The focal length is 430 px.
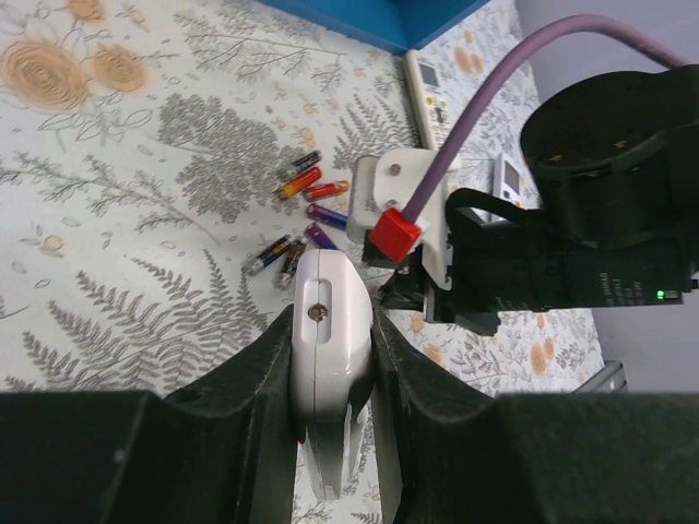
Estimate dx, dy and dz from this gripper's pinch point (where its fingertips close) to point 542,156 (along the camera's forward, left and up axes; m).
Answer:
(0.024, -0.083, 0.062)

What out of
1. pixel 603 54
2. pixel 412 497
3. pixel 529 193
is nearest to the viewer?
pixel 412 497

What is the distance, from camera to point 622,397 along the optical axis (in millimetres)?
34

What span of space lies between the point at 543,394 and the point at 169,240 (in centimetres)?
25.4

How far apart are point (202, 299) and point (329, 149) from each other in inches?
6.83

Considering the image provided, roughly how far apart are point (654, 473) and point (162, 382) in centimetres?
24.7

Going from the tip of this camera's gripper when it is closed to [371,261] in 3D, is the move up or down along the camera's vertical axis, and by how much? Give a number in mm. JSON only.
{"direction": "up", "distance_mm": 20}

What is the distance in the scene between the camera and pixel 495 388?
46.3 cm

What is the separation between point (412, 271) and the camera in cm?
25.4

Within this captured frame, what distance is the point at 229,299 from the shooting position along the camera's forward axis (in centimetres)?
27.6

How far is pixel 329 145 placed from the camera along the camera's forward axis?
0.364 meters

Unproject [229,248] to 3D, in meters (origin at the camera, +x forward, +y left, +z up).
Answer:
(0.283, 0.073, 0.012)

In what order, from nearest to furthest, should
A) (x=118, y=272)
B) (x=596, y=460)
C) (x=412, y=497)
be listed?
(x=596, y=460) < (x=412, y=497) < (x=118, y=272)

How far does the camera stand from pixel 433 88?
1.492ft

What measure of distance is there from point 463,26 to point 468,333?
428mm

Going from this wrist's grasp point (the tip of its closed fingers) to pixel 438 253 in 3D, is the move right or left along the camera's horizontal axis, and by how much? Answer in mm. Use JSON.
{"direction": "right", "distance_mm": 55}

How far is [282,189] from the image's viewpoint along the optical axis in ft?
1.022

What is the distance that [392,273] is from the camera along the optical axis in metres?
0.384

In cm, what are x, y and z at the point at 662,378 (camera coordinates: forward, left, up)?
(69.0, -52.4, -18.3)

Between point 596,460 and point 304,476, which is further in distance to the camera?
point 304,476

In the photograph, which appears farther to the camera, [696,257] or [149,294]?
[149,294]

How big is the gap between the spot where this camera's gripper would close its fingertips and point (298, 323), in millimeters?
44

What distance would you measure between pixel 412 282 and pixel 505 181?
34.2 centimetres

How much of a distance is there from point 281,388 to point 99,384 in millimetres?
175

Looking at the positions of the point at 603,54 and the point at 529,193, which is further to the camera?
the point at 603,54

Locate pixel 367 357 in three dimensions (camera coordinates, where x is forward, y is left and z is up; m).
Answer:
(0.109, -0.007, -0.023)

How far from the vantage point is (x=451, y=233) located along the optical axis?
0.855 feet
